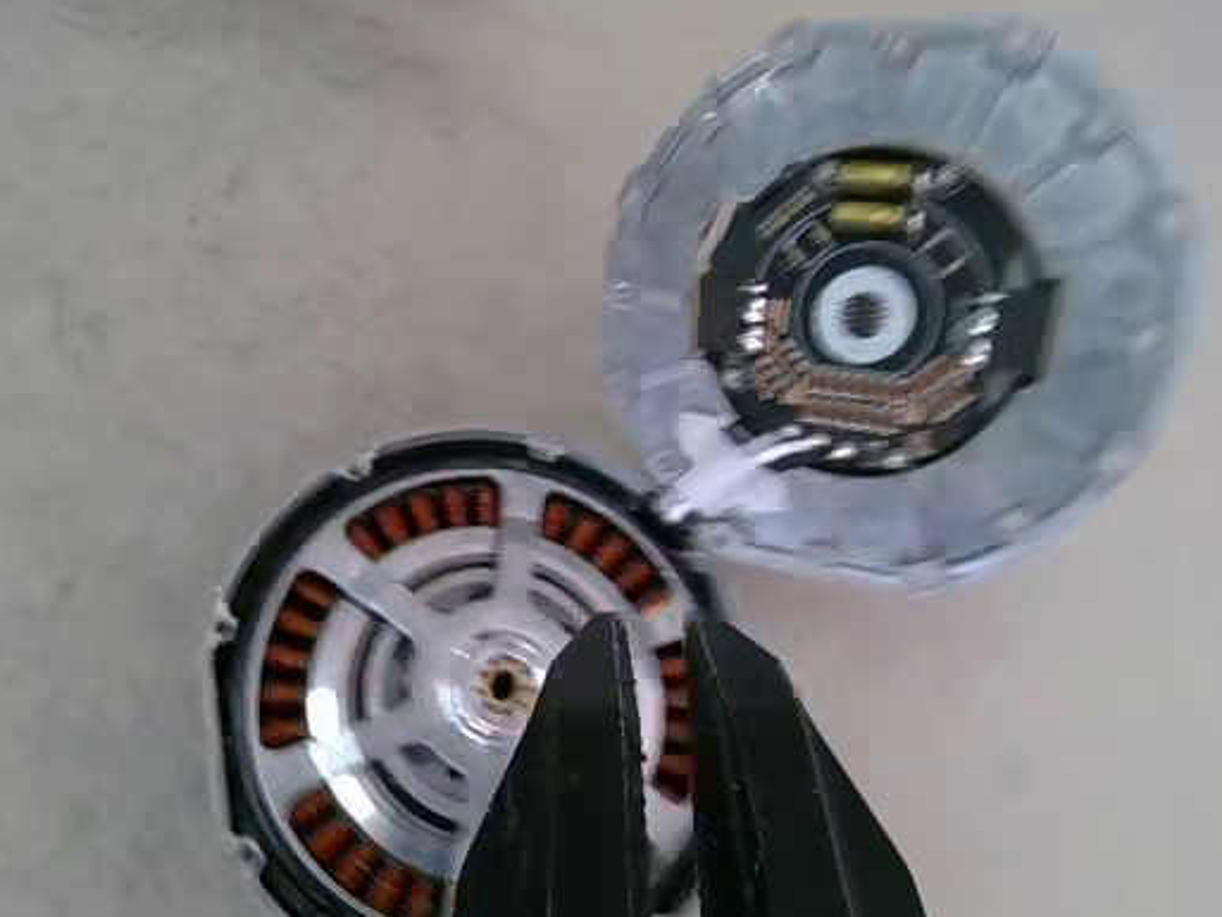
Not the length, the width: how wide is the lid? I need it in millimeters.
For the lid, the width is 73 mm.

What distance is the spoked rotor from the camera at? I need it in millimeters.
The distance from the camera to the spoked rotor is 125 mm.

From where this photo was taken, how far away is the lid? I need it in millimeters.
The lid has a depth from the camera of 125 mm.

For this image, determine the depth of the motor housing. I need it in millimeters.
The motor housing sits 117 mm from the camera.

